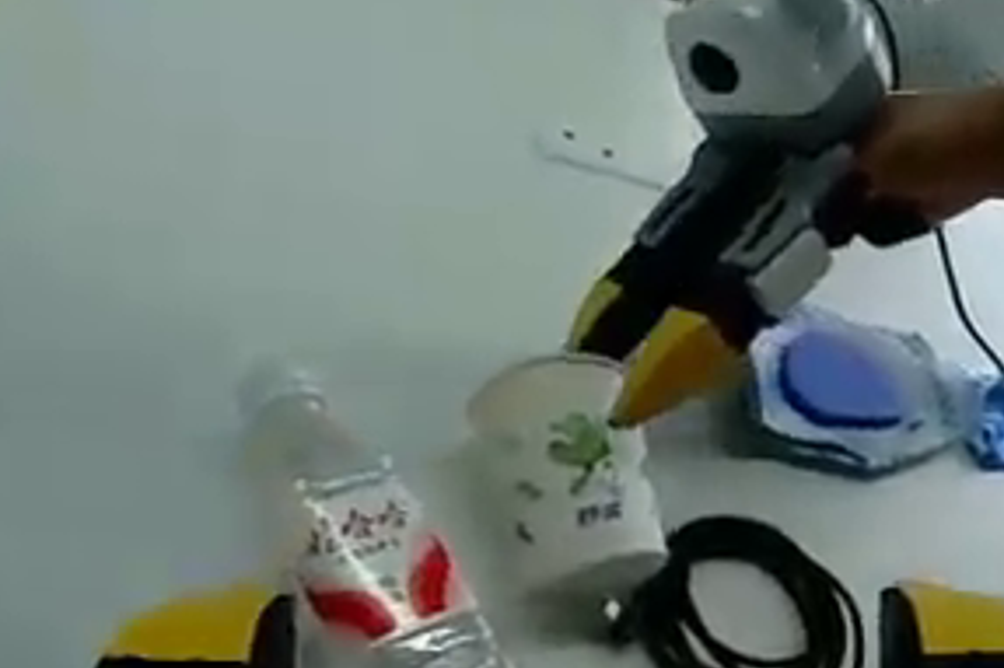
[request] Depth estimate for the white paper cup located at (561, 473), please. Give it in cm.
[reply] Maybe 25.5 centimeters.
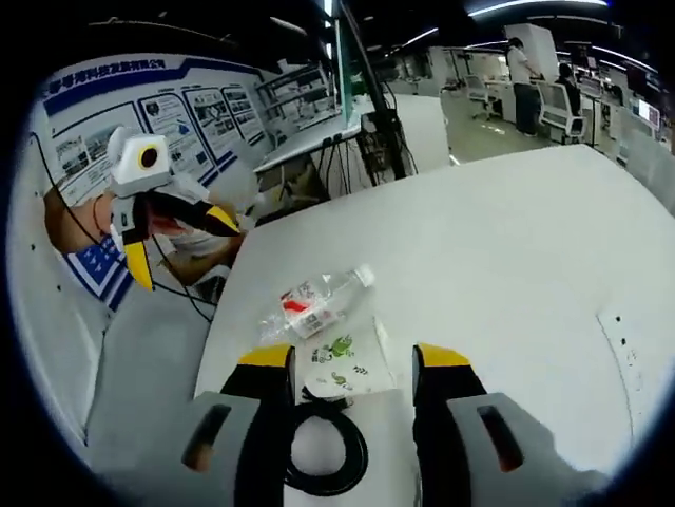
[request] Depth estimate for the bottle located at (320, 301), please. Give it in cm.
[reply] Maybe 24.0 centimeters.
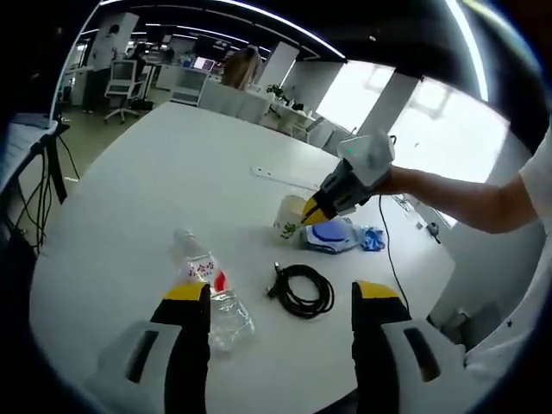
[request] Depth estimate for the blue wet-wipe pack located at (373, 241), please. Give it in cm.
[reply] Maybe 52.6 centimeters.
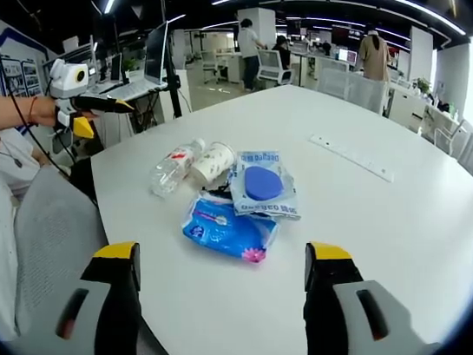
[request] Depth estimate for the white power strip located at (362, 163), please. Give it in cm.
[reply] Maybe 39.3 centimeters.
